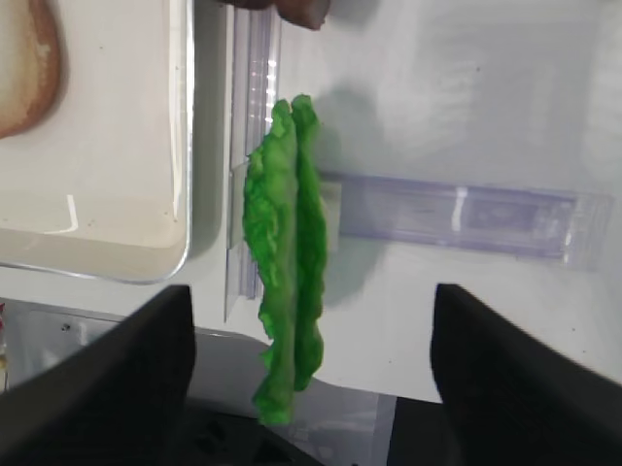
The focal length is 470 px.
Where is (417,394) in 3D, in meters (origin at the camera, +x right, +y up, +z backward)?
(0.060, -0.103, -0.278)

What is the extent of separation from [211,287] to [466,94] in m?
0.171

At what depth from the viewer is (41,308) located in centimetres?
56.2

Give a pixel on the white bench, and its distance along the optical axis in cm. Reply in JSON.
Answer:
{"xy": [466, 88], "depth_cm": 22.4}

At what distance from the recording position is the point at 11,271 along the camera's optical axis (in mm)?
285

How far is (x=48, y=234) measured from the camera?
0.272m

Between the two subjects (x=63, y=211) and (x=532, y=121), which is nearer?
(x=532, y=121)

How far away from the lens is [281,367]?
0.451 ft

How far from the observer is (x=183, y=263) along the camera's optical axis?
0.801 ft

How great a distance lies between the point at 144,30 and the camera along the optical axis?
0.232 meters

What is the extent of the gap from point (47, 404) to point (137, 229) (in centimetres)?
20.7

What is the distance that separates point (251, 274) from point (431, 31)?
15.4cm

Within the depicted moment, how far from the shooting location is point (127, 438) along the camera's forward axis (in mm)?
83

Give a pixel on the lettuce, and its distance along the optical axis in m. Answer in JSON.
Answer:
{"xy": [284, 263], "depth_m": 0.136}

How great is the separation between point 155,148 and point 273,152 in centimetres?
13.1

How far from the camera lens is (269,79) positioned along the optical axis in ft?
0.772

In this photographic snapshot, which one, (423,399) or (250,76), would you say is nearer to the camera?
(250,76)

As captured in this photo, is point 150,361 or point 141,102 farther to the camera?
point 141,102

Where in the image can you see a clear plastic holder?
(458, 216)

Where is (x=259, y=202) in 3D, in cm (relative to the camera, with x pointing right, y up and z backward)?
(-2.7, 0.8, -23.5)
